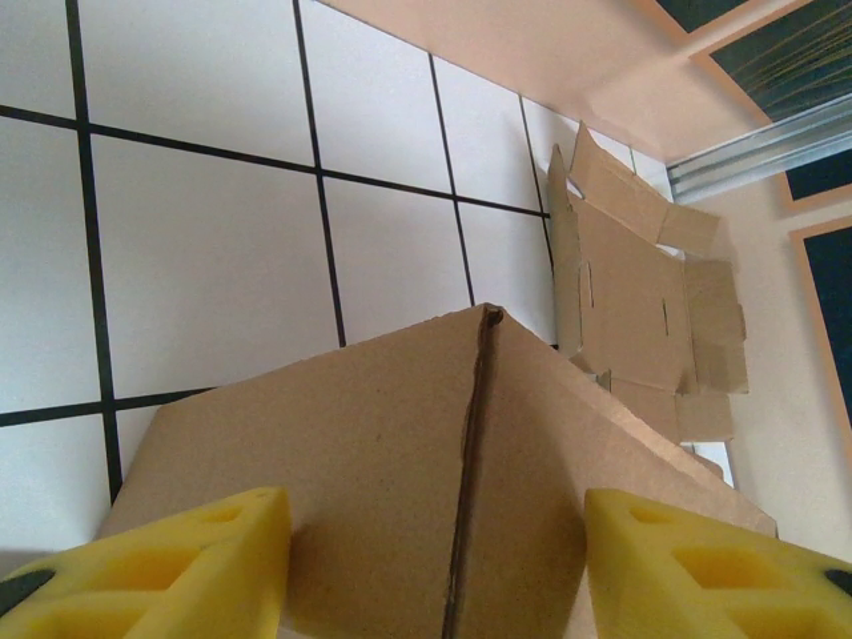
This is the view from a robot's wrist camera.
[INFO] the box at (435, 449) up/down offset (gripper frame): 2.0 cm up
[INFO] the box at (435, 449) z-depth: 8.0 cm
